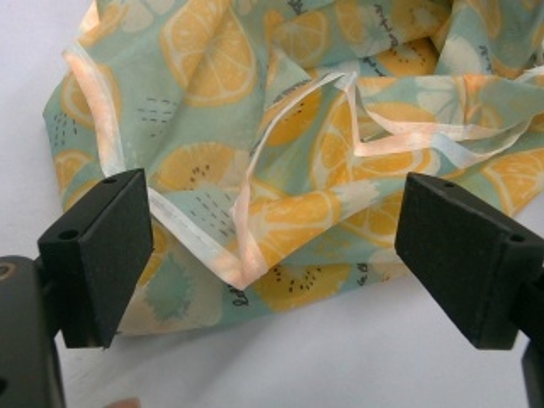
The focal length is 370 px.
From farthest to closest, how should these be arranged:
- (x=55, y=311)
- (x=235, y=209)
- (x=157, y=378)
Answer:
1. (x=157, y=378)
2. (x=235, y=209)
3. (x=55, y=311)

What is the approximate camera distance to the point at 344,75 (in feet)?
0.43

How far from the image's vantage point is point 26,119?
0.522ft

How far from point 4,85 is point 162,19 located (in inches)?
3.56

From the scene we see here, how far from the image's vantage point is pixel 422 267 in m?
0.10

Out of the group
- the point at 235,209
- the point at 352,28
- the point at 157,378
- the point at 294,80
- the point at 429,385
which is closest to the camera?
the point at 235,209

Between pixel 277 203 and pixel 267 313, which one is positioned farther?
pixel 267 313

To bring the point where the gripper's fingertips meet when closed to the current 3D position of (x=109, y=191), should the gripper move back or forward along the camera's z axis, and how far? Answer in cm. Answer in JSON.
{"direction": "back", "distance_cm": 2.2}

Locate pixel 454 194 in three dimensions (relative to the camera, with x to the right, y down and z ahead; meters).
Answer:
(0.043, -0.002, 0.091)

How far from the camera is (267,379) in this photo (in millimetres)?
143

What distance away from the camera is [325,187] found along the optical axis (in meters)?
0.12

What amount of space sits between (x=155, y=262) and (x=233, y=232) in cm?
3.1

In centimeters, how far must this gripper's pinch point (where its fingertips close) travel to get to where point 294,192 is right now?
1.3

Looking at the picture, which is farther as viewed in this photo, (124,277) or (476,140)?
(476,140)

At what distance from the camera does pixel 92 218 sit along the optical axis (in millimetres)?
74

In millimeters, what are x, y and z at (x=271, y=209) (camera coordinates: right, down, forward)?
(0, 2, 106)

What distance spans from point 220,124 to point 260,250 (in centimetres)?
6.4

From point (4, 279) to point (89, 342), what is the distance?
0.02m

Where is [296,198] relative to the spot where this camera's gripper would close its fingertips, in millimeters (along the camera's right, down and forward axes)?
(9, 3, 1)

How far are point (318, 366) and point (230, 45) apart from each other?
5.34 inches

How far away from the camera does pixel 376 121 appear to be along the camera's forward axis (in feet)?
0.50

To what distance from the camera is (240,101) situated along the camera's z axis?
5.86 inches

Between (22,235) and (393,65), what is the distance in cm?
22.5

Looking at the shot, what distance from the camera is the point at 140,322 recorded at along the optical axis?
121mm

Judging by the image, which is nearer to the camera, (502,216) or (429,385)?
(502,216)

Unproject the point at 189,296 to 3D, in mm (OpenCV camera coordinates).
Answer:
(-30, 33, 131)

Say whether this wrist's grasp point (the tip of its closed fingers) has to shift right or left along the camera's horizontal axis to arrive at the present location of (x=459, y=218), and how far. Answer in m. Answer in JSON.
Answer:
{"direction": "right", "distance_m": 0.044}
